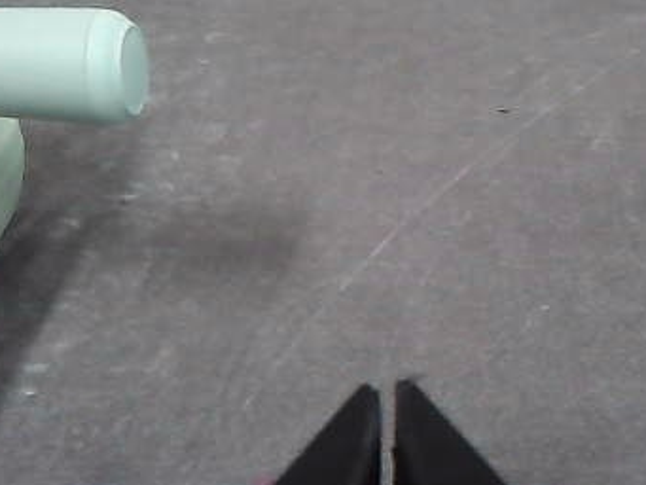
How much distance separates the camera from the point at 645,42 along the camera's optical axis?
1.679 feet

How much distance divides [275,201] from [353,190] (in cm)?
3.5

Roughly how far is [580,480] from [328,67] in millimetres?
301

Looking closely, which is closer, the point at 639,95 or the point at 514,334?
the point at 514,334

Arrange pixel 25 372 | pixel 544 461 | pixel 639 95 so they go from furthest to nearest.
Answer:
pixel 639 95, pixel 25 372, pixel 544 461

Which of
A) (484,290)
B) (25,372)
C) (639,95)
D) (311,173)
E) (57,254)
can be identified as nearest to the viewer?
(25,372)

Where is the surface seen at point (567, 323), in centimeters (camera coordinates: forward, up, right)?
(30.9, -3.0, 8.9)

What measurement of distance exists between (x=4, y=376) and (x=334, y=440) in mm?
221

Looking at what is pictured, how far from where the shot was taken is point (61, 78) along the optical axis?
229 mm

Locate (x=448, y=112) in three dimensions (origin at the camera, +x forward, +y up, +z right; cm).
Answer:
(44.3, 6.8, 6.6)

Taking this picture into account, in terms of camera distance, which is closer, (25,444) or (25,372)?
(25,444)

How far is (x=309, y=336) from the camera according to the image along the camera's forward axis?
1.008ft

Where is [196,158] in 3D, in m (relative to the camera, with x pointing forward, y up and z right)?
(0.409, 0.040, -0.060)

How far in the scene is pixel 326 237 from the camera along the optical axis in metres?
0.356

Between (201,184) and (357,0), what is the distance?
0.242m

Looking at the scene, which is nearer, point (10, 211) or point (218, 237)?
point (10, 211)

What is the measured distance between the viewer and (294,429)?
0.896ft

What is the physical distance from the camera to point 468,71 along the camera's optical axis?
0.482 metres

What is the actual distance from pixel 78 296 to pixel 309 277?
86mm

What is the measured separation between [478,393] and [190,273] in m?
0.123

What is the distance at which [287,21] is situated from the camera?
1.792ft

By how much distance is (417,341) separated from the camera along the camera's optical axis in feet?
0.997

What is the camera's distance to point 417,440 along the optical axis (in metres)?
0.102
